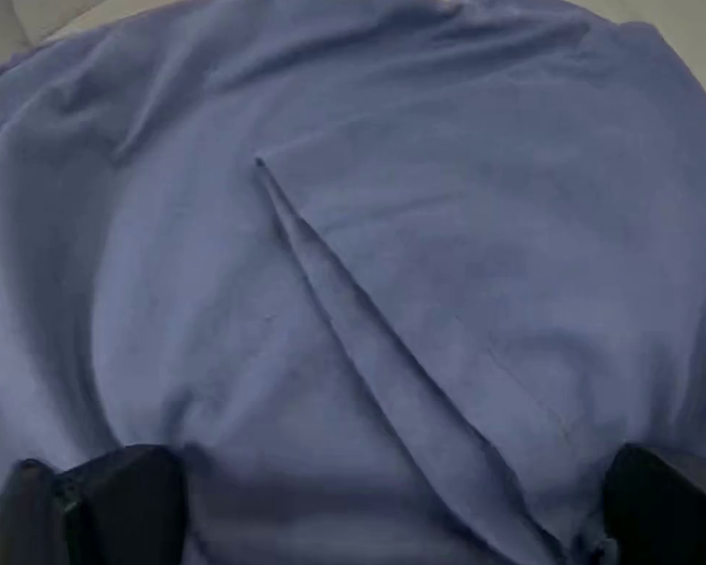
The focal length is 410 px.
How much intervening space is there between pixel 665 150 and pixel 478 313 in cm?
13.6

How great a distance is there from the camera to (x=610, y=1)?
21.3 centimetres

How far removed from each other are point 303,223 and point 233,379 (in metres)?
0.062

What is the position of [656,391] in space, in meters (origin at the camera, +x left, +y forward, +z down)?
(-0.103, 0.114, 0.039)

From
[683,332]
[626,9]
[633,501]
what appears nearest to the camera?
[633,501]

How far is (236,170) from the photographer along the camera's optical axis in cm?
16.9

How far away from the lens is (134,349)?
141 mm

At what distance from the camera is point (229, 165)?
0.171 meters

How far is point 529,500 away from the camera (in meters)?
0.105

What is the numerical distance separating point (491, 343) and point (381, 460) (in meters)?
0.051

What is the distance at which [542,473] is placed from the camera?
0.107 metres

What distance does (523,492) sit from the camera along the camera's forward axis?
0.350 feet

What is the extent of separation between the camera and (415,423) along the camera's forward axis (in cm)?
12.1

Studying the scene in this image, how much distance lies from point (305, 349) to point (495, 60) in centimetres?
17.5

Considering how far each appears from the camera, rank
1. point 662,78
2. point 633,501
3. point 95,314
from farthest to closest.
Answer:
point 662,78 > point 95,314 > point 633,501

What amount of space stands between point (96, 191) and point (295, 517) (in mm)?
169

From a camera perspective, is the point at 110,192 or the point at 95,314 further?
the point at 110,192

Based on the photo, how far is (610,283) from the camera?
0.433ft

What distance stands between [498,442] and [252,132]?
16.0 cm

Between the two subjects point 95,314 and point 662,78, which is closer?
point 95,314

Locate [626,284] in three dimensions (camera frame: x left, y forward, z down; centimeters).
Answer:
(-10.1, 13.1, 0.2)

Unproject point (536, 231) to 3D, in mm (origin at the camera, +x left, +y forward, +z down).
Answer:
(-68, 144, -19)
